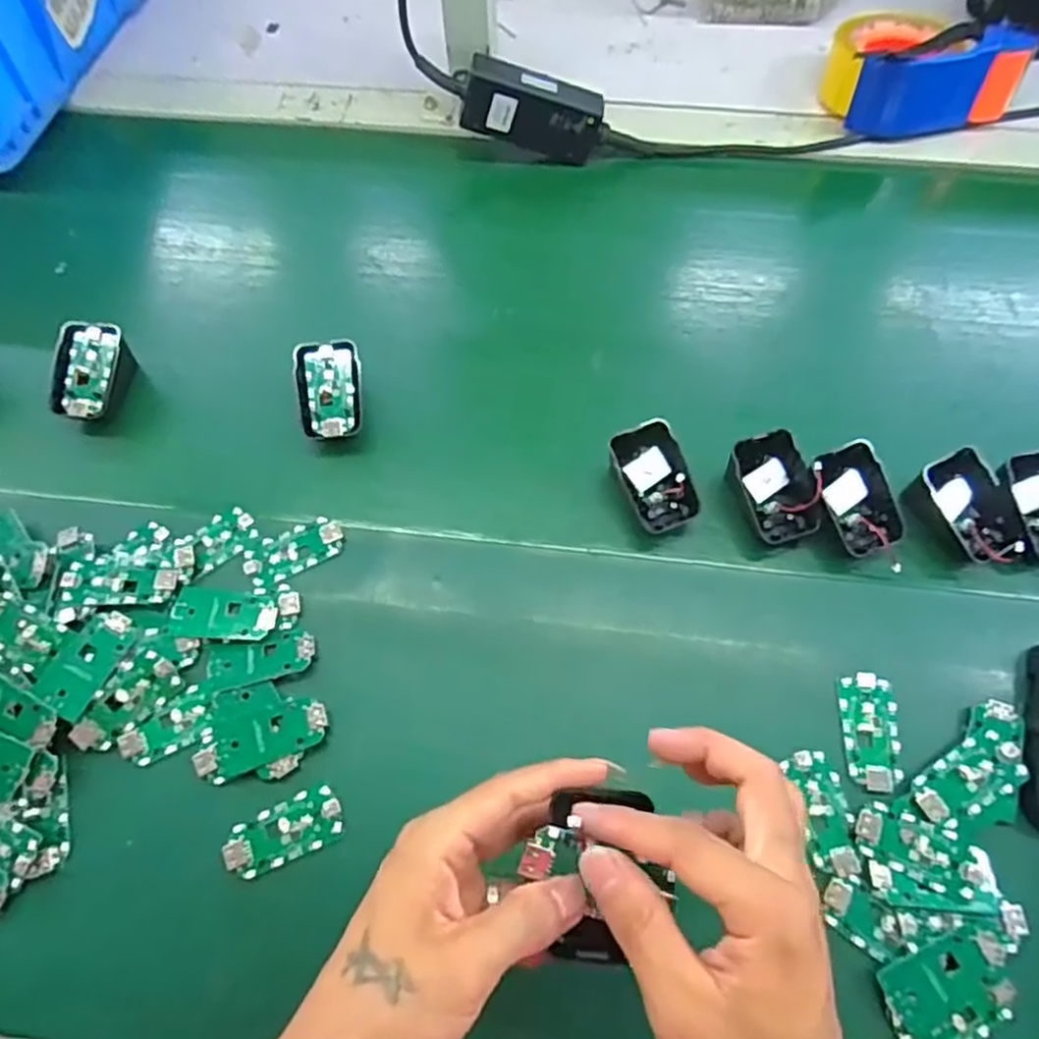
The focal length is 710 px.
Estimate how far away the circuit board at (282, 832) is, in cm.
39.6
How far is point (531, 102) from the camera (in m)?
0.585
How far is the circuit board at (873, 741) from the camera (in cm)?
41.0
